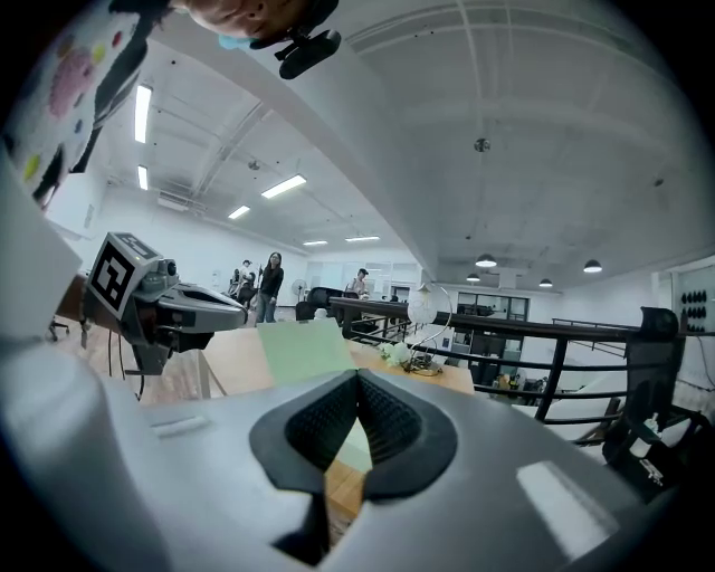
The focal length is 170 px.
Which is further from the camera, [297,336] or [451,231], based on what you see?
[451,231]

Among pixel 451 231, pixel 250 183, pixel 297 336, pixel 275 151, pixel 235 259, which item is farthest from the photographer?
pixel 235 259

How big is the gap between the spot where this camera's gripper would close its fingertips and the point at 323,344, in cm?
40.9

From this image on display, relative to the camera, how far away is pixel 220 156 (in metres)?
2.425

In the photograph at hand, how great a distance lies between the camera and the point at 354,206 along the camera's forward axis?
4590mm

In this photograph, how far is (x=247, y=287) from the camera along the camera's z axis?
11.983 feet

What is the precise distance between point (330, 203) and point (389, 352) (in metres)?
4.796

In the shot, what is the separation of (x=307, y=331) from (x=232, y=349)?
46.2 cm

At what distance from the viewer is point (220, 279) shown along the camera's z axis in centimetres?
495.2

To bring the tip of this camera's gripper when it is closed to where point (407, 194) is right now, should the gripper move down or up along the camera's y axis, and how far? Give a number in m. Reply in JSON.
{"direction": "up", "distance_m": 1.410}

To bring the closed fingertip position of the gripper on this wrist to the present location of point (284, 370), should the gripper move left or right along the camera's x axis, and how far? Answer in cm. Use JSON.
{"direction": "left", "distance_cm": 15.9}

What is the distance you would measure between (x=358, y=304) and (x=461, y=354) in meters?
0.759

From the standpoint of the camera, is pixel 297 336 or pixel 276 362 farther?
pixel 297 336

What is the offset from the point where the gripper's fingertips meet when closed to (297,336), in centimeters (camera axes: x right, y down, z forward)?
(-15.3, 8.9, 32.6)

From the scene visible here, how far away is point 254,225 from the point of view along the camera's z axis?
564.5 centimetres

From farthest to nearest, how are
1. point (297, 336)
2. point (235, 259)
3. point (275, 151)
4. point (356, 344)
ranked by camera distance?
point (235, 259), point (275, 151), point (356, 344), point (297, 336)

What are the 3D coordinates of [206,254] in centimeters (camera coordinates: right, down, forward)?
(-507.0, -102.7, 452.7)

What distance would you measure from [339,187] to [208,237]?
4.742 metres

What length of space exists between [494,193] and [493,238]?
6.897 feet

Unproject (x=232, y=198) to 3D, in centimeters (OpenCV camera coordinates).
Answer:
(-397.7, -277.6, 436.0)

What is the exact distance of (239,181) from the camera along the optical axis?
3612 millimetres

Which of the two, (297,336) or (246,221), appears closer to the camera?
(297,336)

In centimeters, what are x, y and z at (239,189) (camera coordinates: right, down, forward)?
(-339.7, -276.7, 393.7)

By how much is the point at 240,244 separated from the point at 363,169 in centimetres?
603.3

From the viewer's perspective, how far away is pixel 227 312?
16.2 centimetres

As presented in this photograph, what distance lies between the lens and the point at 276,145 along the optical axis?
2560 mm

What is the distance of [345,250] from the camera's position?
6.514 metres
